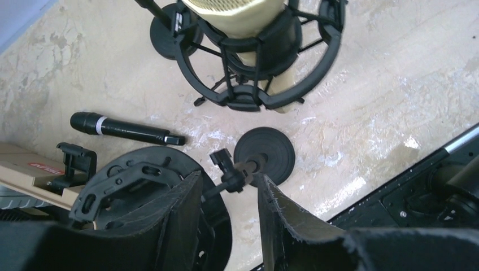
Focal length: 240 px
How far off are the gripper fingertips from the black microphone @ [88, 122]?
Approximately 43.4 cm
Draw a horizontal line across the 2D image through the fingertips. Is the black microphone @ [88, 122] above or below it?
Above
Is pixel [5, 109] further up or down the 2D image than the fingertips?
Up
